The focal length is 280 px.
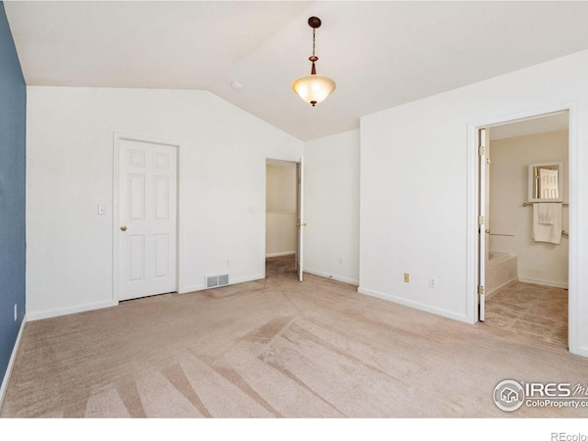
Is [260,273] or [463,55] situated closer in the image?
[463,55]

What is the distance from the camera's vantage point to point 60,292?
307 centimetres

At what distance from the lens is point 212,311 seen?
3.21 meters

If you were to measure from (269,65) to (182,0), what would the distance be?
4.15 ft

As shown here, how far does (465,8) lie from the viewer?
2058 mm

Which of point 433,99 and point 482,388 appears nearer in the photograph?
point 482,388

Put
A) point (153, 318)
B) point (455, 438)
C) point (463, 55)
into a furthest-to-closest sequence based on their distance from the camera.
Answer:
point (153, 318)
point (463, 55)
point (455, 438)

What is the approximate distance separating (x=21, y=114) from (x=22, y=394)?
2.38 metres

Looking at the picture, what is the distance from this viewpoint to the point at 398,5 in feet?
7.10

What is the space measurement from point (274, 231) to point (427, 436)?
593cm

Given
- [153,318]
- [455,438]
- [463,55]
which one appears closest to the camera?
[455,438]

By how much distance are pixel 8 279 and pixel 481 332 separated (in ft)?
13.3

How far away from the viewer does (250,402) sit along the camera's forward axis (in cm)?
166

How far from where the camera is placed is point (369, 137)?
379 centimetres

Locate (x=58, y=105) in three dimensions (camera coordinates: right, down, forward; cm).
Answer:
(-253, -124, 303)

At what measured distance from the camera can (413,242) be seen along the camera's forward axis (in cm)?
335

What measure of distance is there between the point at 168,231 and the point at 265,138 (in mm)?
2146

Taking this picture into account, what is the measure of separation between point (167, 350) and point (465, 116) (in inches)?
143

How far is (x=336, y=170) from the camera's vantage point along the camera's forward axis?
4677mm

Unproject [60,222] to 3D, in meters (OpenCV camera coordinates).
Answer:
(-2.52, 0.03, 3.05)

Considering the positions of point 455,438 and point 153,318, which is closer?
point 455,438

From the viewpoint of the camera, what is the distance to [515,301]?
11.7ft

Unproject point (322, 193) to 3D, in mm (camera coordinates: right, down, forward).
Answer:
(524, -483, 4958)
